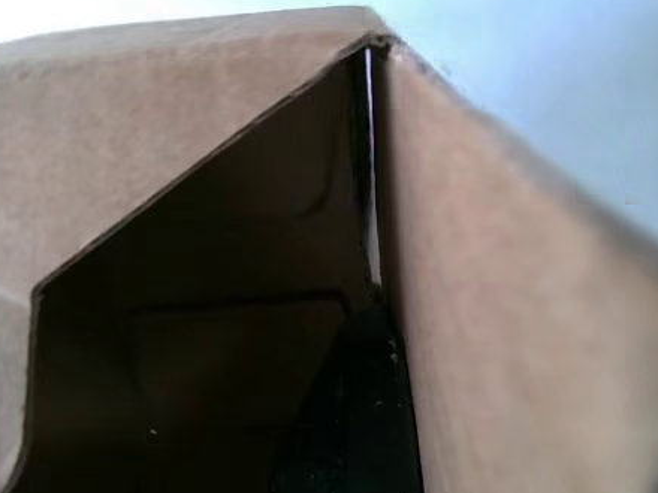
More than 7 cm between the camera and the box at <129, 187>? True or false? False.
